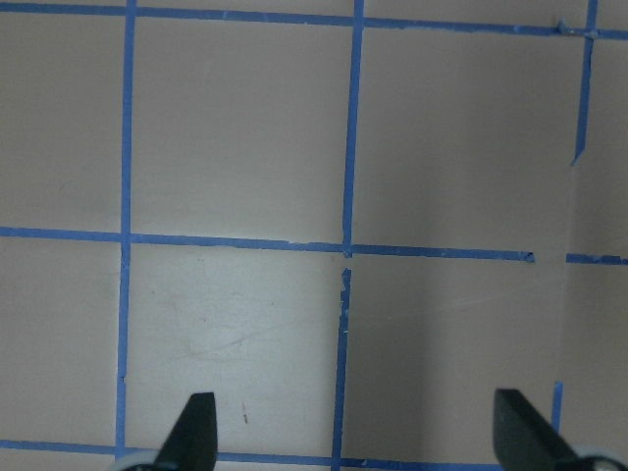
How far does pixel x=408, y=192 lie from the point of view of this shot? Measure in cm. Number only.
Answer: 48.9
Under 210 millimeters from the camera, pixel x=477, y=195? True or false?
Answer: false
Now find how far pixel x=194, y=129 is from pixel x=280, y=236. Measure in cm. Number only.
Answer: 14.7
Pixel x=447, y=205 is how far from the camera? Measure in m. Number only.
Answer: 0.489
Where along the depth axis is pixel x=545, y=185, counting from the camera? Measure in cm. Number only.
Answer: 48.8
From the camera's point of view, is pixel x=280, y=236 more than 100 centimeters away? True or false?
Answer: false
